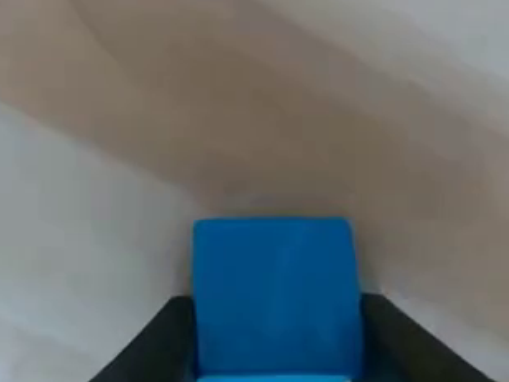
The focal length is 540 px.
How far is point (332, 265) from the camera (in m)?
0.100
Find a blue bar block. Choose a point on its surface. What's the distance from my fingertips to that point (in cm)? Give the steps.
Where the fingertips would meet: pixel (259, 322), depth ≈ 10.9 cm
Blue bar block: pixel (275, 267), depth ≈ 10.0 cm
Ahead = object depth - fingertip depth = 10.0 - 10.9 = -0.9 cm
Right of the fingertips ≈ 0.2 cm
Down from the fingertips ≈ -1.2 cm
Distance = sqrt(ahead^2 + right^2 + down^2) = sqrt((-0.9)^2 + 0.2^2 + (-1.2)^2) = 1.5 cm
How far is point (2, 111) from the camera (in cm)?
10.2
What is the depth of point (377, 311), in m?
0.092
